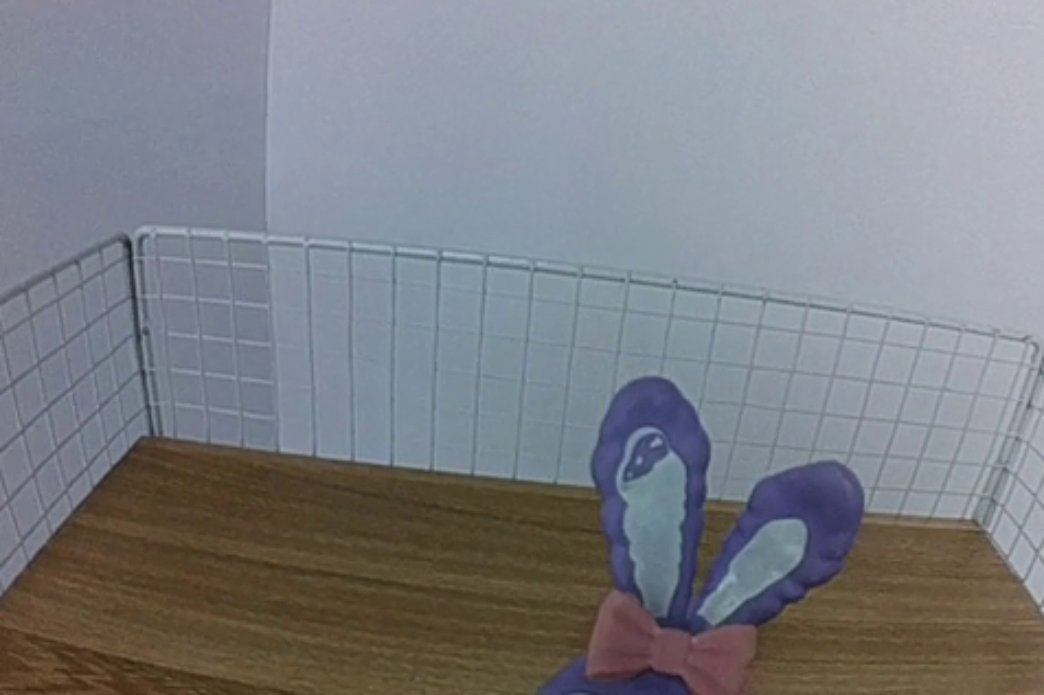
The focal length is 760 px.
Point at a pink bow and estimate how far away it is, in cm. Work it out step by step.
Location: (632, 645)
Endpoints: (596, 630), (745, 674)
Apparent span = sqrt((745 - 596)^2 + (674 - 630)^2) = 155 px
Actual span: about 2.0 cm
Depth = focal length * actual span / apparent span = 760 * 2.0 / 155 = 9.8 cm
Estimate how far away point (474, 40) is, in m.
0.50
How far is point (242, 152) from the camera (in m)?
0.60
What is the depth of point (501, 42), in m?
0.49
